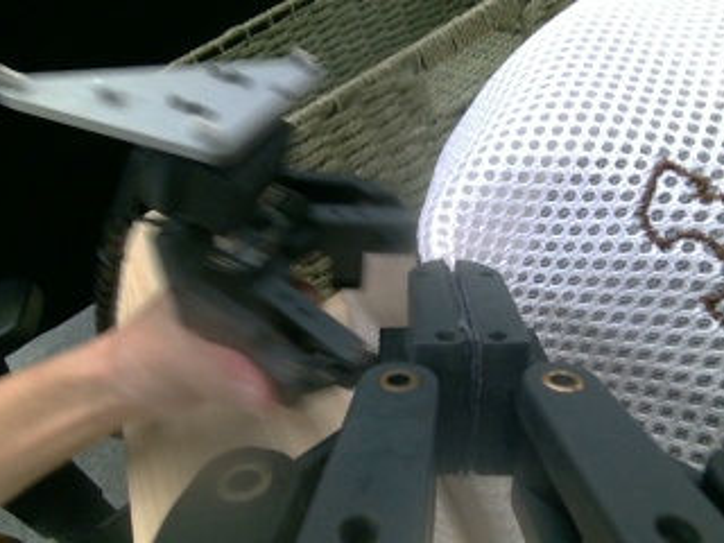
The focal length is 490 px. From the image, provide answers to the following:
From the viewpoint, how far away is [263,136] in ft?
0.531

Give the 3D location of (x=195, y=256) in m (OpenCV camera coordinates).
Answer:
(-0.060, -0.005, 0.185)

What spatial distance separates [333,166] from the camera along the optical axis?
11.97 inches

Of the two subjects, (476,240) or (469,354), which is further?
(476,240)

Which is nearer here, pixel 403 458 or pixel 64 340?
pixel 403 458

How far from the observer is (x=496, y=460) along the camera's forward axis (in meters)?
0.079

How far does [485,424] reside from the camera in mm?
78

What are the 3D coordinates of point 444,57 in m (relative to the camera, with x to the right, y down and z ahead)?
(0.052, -0.134, 0.303)

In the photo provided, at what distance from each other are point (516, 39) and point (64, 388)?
1.094 feet

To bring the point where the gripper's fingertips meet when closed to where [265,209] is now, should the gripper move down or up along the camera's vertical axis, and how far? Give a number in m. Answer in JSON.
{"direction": "up", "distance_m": 0.031}

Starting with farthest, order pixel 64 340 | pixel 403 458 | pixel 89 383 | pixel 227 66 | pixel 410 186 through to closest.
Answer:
pixel 64 340 → pixel 410 186 → pixel 89 383 → pixel 227 66 → pixel 403 458

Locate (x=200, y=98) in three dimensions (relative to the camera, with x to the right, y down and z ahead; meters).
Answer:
(-0.048, -0.052, 0.152)

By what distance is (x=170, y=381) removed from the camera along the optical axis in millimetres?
218

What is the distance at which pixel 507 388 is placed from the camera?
76 millimetres

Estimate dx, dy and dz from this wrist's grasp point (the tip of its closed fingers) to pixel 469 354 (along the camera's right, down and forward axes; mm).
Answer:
(-2, 7, -33)

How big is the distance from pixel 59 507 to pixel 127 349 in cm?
35.8

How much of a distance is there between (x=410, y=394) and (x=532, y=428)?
0.017m

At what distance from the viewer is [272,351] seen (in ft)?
0.576

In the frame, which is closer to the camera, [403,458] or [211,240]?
[403,458]

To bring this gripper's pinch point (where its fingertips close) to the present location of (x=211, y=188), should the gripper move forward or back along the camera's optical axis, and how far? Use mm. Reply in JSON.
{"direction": "forward", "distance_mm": 51}

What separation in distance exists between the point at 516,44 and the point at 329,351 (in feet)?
0.876

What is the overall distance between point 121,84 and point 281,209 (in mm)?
68

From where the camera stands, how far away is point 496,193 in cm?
12.6

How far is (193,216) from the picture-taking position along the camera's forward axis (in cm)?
17.3

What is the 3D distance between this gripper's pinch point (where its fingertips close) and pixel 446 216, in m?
0.028

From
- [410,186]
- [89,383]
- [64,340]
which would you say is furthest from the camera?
[64,340]

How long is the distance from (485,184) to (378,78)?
18.9 cm
